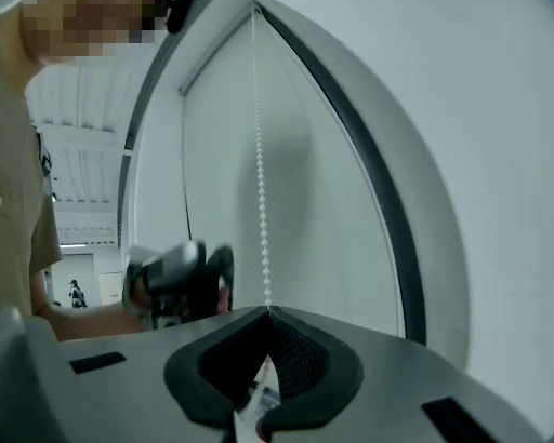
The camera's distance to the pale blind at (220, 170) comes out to 539mm.
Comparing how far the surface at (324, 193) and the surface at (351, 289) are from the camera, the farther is the surface at (324, 193).
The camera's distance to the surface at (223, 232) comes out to 500mm.
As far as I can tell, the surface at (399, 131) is 227mm from the camera.
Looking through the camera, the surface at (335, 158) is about 307mm away.
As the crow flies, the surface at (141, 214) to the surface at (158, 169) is 250mm.
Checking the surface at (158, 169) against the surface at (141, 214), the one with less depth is the surface at (141, 214).
